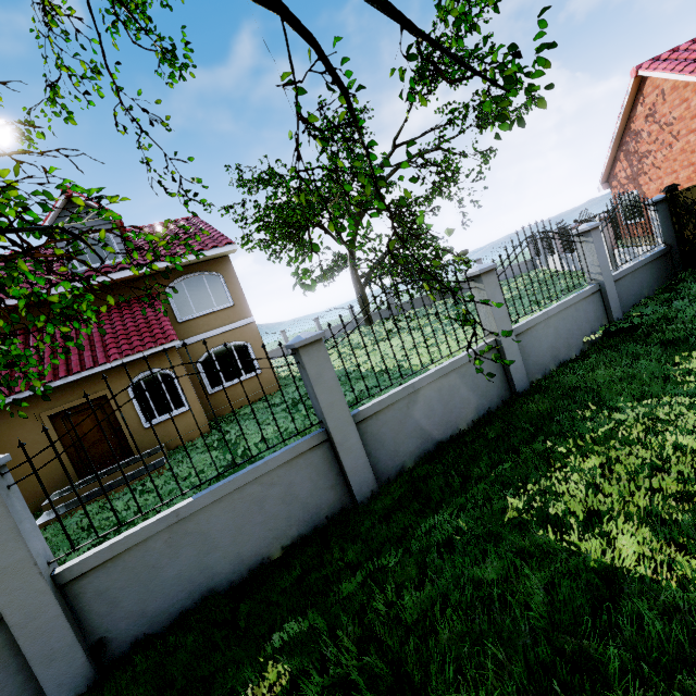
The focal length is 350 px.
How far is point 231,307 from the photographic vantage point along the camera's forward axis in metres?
14.3

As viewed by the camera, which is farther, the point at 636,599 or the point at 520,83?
the point at 520,83

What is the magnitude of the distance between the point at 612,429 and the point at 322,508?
4.16m

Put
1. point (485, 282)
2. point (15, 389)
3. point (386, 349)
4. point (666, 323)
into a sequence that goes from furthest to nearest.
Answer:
point (386, 349) → point (15, 389) → point (666, 323) → point (485, 282)

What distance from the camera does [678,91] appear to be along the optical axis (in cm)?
1154

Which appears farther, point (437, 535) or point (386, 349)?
point (386, 349)

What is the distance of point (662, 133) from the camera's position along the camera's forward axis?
42.1 feet

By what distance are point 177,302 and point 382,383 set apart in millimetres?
8810

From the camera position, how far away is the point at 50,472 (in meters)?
9.91

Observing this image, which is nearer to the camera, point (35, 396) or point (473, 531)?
point (473, 531)

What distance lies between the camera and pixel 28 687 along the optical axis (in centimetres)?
347

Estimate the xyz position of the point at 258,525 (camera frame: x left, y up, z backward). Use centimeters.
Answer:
(116, -230, -451)

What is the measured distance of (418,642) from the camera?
267cm

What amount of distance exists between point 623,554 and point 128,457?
12.2 metres

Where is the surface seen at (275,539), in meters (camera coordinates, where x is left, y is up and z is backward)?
(0.95, -2.53, -4.59)

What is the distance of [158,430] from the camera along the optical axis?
11117 millimetres

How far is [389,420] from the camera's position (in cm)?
545

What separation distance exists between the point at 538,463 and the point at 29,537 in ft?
18.6

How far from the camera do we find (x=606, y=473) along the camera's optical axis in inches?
144

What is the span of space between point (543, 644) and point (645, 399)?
412 cm

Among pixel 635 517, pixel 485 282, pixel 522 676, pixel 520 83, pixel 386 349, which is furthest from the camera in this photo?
pixel 386 349

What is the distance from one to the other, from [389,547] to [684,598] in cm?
251

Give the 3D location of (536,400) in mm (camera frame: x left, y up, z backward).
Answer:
(-3183, -890, -5871)
